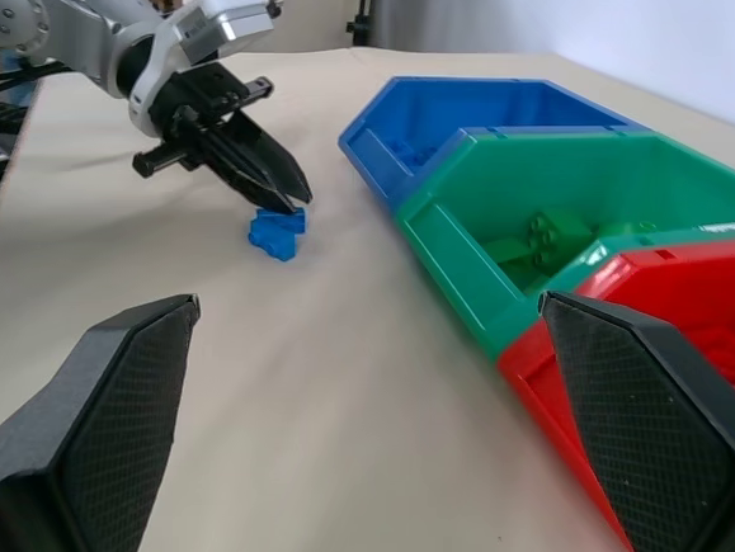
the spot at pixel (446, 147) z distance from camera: 289 mm
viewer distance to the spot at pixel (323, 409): 214 mm
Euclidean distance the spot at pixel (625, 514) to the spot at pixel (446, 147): 239 mm
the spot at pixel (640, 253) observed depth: 196 mm
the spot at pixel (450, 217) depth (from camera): 268 mm
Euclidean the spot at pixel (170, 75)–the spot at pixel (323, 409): 210 mm
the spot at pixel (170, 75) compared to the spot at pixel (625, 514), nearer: The spot at pixel (625, 514)
